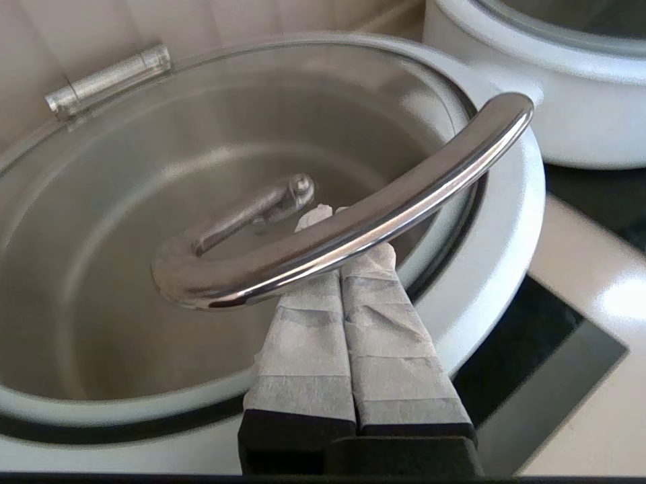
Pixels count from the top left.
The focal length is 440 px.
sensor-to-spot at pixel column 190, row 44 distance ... 0.435 m
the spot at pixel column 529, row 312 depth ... 0.361 m
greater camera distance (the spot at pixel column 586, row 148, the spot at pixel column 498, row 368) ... the spot at pixel column 586, row 148
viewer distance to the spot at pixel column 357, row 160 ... 0.370 m
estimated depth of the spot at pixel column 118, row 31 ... 0.390 m
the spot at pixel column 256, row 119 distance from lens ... 0.396 m
